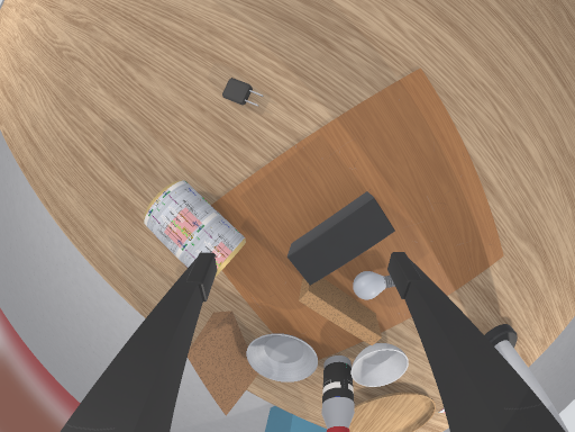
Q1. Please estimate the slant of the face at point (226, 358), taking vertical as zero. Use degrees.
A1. 18°.

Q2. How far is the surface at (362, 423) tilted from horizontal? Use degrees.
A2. 0°.

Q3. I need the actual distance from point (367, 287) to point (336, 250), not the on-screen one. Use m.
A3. 0.066 metres.

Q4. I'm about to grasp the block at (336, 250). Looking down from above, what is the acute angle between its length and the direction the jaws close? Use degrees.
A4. 38°.

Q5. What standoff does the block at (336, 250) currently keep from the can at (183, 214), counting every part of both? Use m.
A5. 0.051 metres.

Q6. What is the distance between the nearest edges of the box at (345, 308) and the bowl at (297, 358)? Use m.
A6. 0.066 metres.

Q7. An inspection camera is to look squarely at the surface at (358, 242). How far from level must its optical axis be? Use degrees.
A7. 90°.

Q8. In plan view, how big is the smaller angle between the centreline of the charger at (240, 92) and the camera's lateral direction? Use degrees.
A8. 26°.

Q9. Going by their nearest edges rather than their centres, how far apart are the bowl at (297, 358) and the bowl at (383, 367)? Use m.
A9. 0.050 metres.

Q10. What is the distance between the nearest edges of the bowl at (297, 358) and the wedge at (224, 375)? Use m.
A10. 0.018 metres.

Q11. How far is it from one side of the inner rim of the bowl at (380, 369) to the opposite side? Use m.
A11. 0.083 metres.

